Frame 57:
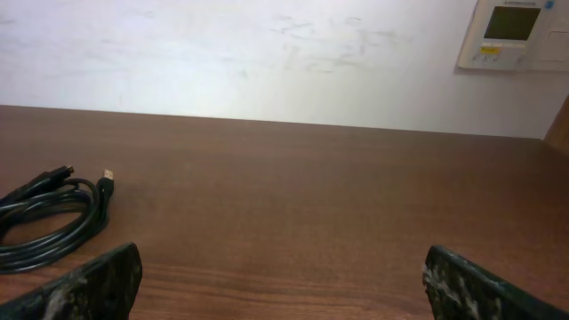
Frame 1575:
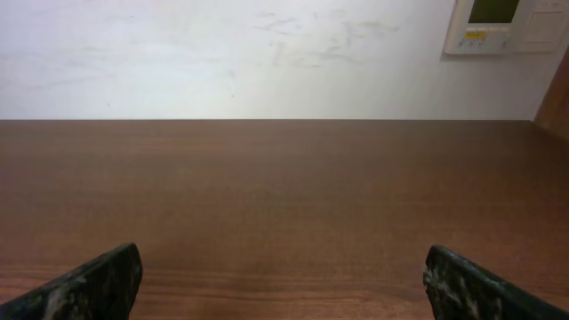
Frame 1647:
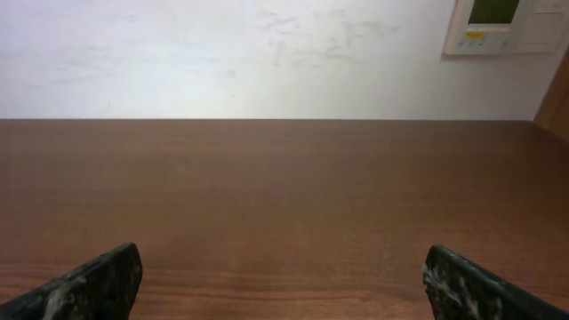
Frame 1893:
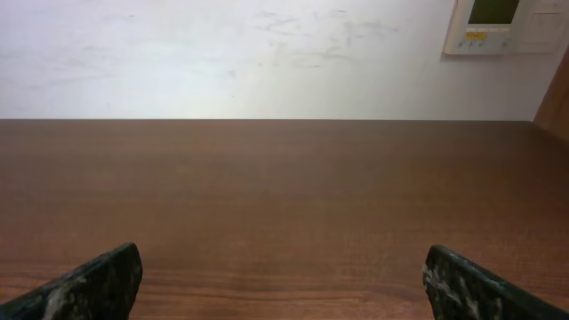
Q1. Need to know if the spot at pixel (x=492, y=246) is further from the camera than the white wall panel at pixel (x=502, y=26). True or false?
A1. False.

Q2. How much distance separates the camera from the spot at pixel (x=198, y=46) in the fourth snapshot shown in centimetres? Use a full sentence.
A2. The camera is separated from the spot at pixel (x=198, y=46) in the fourth snapshot shown by 54.8 cm.

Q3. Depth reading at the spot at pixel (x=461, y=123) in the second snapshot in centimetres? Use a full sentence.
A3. The camera sees the spot at pixel (x=461, y=123) in the second snapshot at a depth of 62.9 cm.

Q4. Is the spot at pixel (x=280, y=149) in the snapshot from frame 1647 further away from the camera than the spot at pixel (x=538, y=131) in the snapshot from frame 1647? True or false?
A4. False.

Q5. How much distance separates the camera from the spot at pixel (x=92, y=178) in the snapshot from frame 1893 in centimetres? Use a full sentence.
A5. The z-distance from the camera to the spot at pixel (x=92, y=178) in the snapshot from frame 1893 is 43.9 cm.

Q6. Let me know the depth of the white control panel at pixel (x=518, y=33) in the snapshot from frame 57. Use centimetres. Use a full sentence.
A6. Relative to the camera, the white control panel at pixel (x=518, y=33) in the snapshot from frame 57 sits at a depth of 54.1 cm.

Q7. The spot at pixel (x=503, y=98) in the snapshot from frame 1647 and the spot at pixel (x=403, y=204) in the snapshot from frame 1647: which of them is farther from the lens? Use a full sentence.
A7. Checking the spot at pixel (x=503, y=98) in the snapshot from frame 1647 against the spot at pixel (x=403, y=204) in the snapshot from frame 1647, the farther from the camera turns out to be the spot at pixel (x=503, y=98) in the snapshot from frame 1647.

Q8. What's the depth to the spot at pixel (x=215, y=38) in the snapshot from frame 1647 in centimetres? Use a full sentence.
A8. The spot at pixel (x=215, y=38) in the snapshot from frame 1647 sits 54.2 cm from the camera.

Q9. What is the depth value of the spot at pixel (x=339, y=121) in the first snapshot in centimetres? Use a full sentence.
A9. From the lens, the spot at pixel (x=339, y=121) in the first snapshot is about 62.9 cm away.

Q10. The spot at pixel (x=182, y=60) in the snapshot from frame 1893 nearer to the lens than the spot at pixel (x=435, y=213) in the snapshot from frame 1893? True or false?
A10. False.

